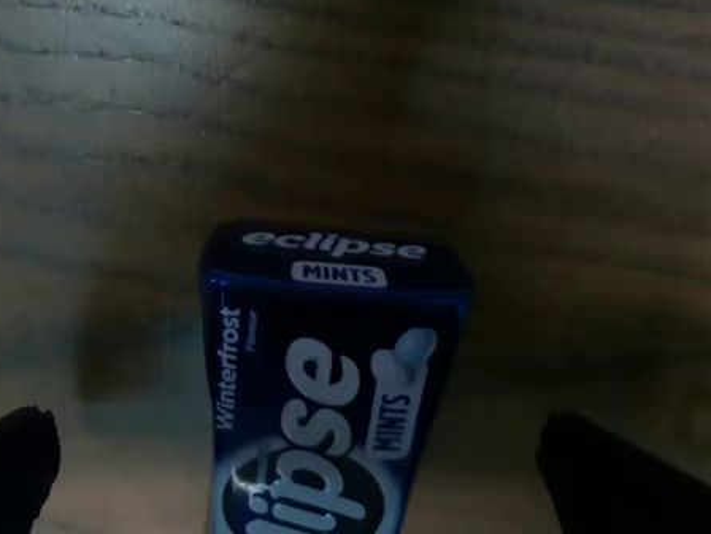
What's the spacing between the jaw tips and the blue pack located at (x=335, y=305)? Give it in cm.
4 centimeters

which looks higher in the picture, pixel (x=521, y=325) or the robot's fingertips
pixel (x=521, y=325)

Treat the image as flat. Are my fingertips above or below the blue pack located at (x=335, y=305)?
below

